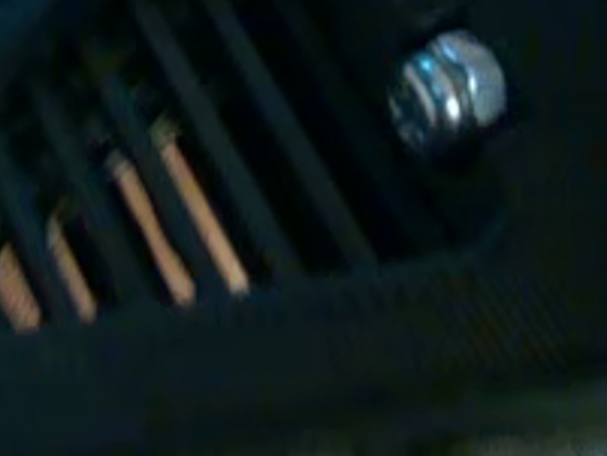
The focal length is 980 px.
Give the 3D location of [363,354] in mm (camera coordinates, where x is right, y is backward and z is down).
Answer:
(4, -59, 8)

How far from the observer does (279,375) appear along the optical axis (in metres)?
0.06

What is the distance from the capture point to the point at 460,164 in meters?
0.07

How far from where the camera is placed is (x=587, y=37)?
6.4cm

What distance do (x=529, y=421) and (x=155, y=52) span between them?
0.04 m

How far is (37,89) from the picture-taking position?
77 millimetres

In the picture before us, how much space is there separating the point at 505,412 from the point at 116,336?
25mm

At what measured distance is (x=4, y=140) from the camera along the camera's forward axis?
2.98 inches

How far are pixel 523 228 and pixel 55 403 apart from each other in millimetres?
31

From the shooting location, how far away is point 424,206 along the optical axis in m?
0.07

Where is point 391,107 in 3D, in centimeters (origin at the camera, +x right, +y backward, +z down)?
(0.6, -7.0, -0.8)

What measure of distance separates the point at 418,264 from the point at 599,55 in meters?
0.02

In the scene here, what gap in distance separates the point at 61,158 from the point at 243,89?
15 millimetres

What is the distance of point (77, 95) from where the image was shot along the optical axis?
80 mm

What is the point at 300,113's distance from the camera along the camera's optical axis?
78mm

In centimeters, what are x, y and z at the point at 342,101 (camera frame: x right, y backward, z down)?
(0.3, -7.5, -0.9)

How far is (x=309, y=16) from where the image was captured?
78 mm
